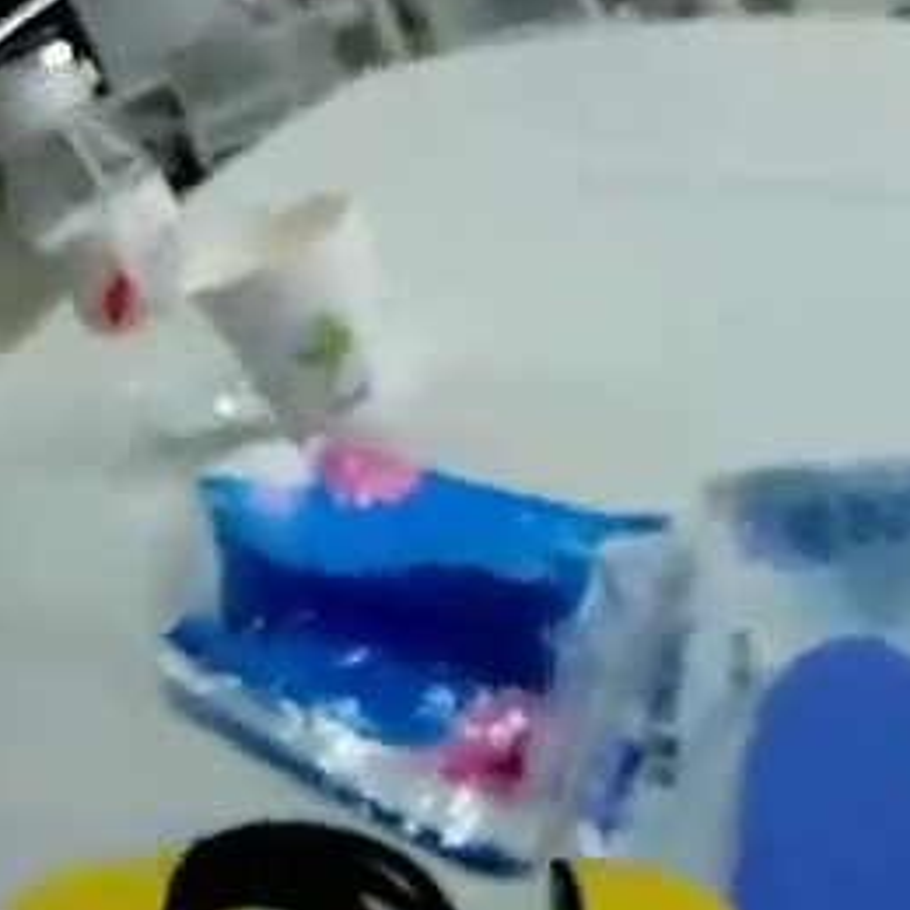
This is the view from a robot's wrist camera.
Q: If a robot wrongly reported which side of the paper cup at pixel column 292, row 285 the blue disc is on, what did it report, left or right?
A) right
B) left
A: B
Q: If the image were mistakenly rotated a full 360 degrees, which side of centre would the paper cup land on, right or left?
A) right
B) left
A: B
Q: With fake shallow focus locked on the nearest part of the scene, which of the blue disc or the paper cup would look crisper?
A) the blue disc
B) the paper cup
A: A
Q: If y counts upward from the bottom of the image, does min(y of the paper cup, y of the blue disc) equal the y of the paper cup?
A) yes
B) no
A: B
